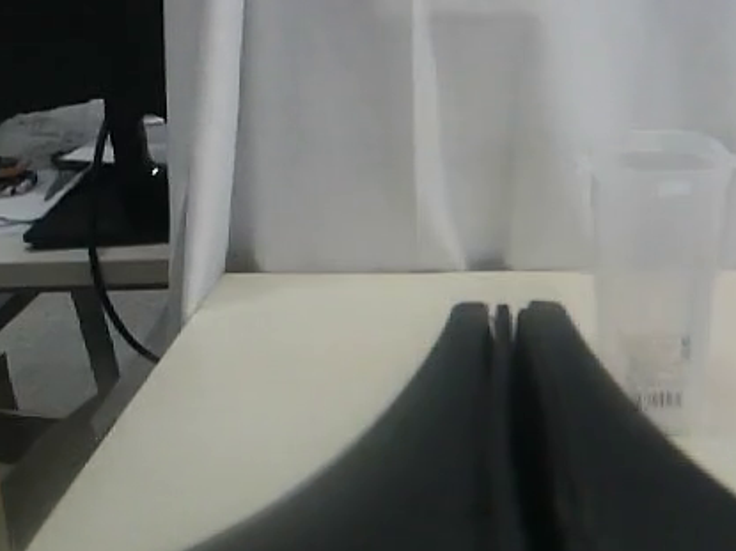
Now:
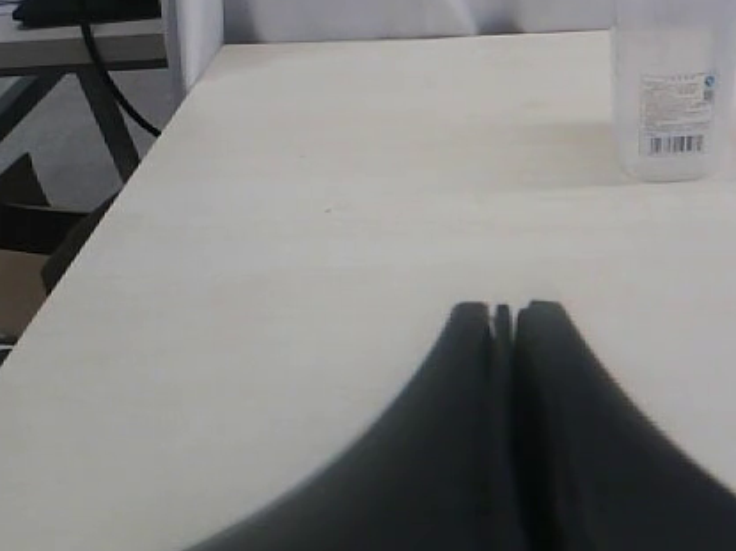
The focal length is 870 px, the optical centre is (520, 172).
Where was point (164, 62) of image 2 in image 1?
[163, 286]
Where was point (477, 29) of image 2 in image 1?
[468, 265]
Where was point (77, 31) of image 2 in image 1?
[84, 254]
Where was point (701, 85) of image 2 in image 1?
[678, 345]
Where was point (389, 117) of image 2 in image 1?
[379, 356]
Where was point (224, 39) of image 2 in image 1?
[226, 268]
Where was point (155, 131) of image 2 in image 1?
[145, 354]
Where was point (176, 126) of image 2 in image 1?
[172, 359]
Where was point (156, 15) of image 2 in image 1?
[164, 241]
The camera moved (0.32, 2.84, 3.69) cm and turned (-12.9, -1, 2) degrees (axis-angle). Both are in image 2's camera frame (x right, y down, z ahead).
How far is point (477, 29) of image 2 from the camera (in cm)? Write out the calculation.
Match in image 1: (468, 265)
Lens distortion: small
Without the rotation = (468, 265) rotated by (12.9, 1, -2) degrees = (483, 70)
Parallax in y = 70 - 29 = 41 px
Pixels from centre = 70 - 172 = -102 px
Depth = (focal length × move down - pixels from centre × move ahead) / parallax = (870 × 2.84 - (-102) × 3.69) / 41 = (2470.8 - (-376.38)) / 41 = 2847.18 / 41 = 69.4 cm
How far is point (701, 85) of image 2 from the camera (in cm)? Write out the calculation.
Match in image 1: (678, 345)
Lens distortion: small
Without the rotation = (678, 345) rotated by (12.9, 1, -2) degrees = (693, 141)
Parallax in y = 141 - 85 = 56 px
Pixels from centre = 141 - 172 = -31 px
Depth = (focal length × move down - pixels from centre × move ahead) / parallax = (870 × 2.84 - (-31) × 3.69) / 56 = (2470.8 - (-114.39)) / 56 = 2585.19 / 56 = 46.2 cm
